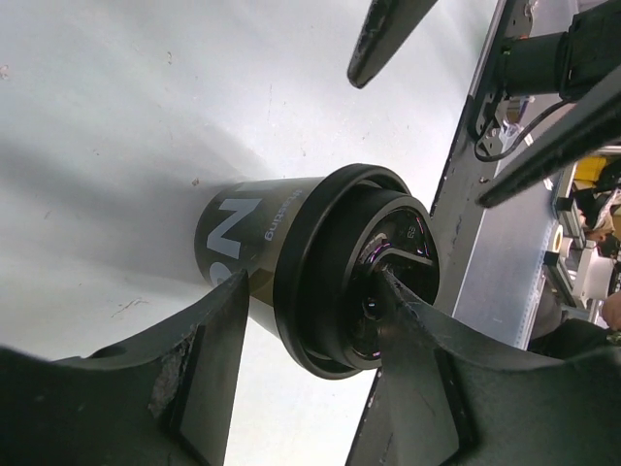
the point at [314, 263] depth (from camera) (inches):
5.4
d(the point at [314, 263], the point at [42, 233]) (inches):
4.6
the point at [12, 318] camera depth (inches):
6.0
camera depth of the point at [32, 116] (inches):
5.8
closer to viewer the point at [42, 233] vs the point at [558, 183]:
point at [42, 233]
